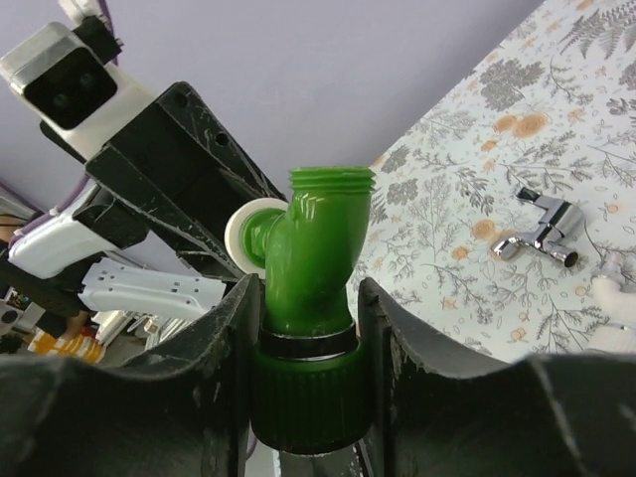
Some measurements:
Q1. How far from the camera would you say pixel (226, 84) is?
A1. Roughly 673 millimetres from the viewpoint.

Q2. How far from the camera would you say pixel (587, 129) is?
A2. Roughly 435 millimetres from the viewpoint.

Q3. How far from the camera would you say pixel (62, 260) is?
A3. Roughly 462 millimetres from the viewpoint.

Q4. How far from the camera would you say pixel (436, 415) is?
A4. Roughly 54 millimetres from the viewpoint.

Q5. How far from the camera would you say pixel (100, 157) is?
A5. Roughly 214 millimetres from the viewpoint.

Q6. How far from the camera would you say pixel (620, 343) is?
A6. Roughly 277 millimetres from the viewpoint.

